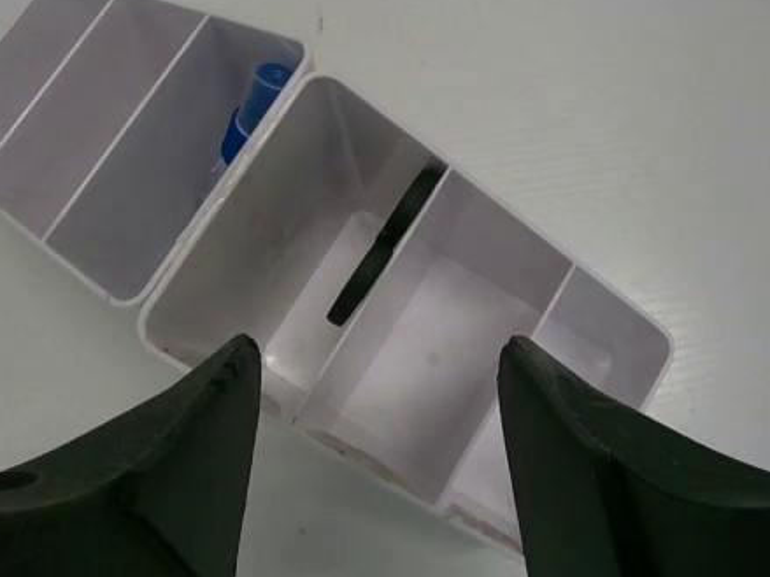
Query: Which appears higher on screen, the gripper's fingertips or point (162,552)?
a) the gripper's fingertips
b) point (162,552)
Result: a
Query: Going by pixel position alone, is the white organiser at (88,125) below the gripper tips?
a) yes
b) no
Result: b
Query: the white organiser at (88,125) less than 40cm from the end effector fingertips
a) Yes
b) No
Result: a
